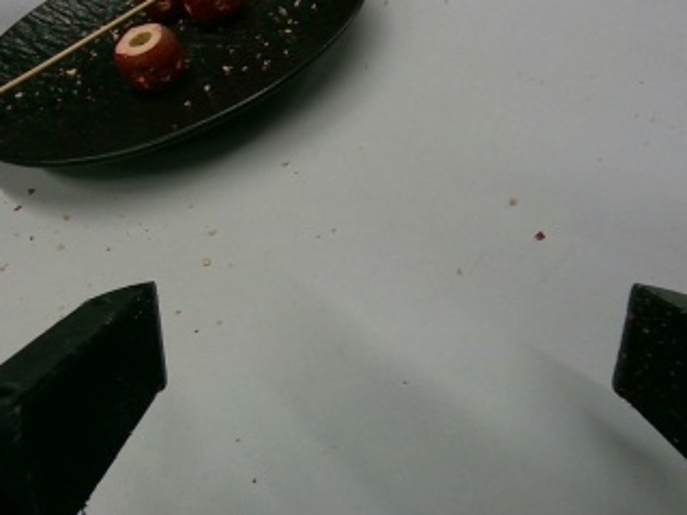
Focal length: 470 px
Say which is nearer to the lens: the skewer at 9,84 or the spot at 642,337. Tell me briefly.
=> The spot at 642,337, I think.
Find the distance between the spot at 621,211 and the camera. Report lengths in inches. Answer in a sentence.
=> It's roughly 5.3 inches from the lens.
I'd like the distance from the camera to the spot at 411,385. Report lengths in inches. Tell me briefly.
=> Estimated at 4.7 inches.
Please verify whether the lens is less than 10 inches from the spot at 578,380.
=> yes
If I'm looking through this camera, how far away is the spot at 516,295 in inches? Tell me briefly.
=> About 5.0 inches.
